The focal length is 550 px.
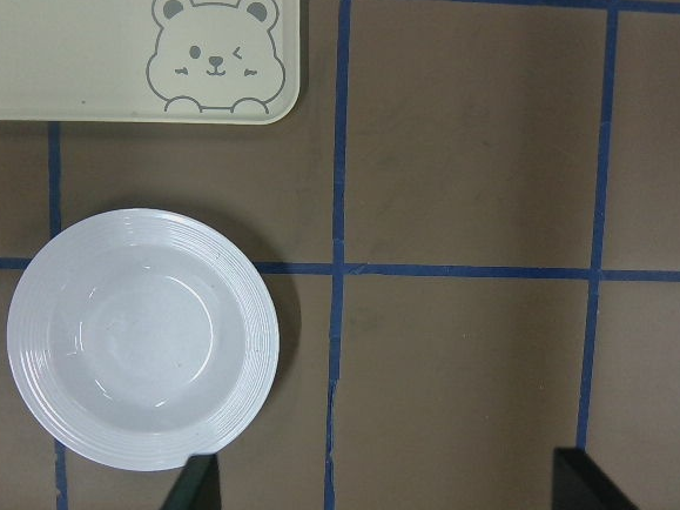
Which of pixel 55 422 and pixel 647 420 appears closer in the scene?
pixel 55 422

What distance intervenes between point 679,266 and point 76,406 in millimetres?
558

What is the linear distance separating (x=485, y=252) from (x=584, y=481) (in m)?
0.383

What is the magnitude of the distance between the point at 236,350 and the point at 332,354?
8.7cm

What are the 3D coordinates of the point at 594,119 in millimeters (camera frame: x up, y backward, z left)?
(122, -491, -228)

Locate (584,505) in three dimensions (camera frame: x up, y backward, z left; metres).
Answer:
(-0.059, -0.126, -0.057)

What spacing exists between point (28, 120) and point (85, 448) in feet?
0.930

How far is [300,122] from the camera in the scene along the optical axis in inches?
18.80

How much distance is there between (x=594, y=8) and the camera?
48.2 centimetres

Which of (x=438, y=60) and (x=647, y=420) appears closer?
(x=438, y=60)

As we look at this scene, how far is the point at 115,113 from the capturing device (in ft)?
1.530

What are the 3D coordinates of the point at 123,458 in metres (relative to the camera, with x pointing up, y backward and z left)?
(-0.176, -0.468, 0.187)

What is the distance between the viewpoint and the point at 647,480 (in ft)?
1.726

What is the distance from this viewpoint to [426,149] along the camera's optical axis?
486mm

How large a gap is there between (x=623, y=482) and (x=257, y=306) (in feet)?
1.291

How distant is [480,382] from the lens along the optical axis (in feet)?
1.667

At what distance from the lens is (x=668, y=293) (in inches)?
20.07

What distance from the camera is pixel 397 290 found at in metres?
0.496

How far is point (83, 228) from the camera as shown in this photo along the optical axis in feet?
1.467
